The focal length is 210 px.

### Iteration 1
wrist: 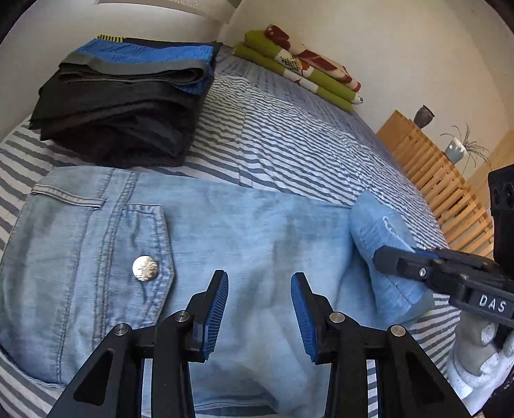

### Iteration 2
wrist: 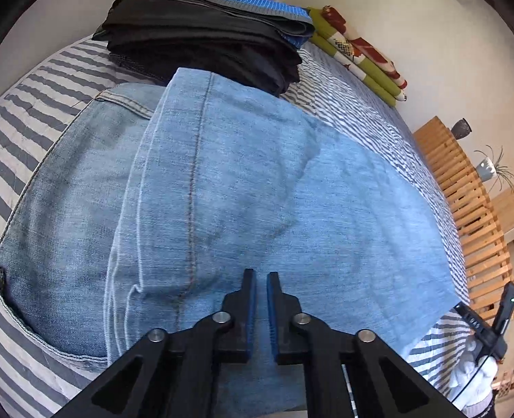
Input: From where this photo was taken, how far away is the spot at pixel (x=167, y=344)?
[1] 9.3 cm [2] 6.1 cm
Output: [2]
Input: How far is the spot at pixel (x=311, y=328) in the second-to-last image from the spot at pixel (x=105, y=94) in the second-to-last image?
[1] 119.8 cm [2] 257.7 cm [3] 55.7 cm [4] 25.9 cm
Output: [4]
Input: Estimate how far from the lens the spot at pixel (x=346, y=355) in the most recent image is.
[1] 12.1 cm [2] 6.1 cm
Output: [2]
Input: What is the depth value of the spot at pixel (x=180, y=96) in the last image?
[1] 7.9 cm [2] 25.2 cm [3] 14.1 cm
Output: [3]
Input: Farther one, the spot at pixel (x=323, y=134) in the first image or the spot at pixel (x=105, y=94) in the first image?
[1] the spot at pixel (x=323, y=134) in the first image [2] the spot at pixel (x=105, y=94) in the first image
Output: [1]
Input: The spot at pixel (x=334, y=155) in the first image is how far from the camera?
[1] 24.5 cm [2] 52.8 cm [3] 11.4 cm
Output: [2]
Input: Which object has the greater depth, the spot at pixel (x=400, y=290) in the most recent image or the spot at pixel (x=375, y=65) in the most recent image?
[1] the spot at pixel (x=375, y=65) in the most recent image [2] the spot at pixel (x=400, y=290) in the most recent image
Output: [1]
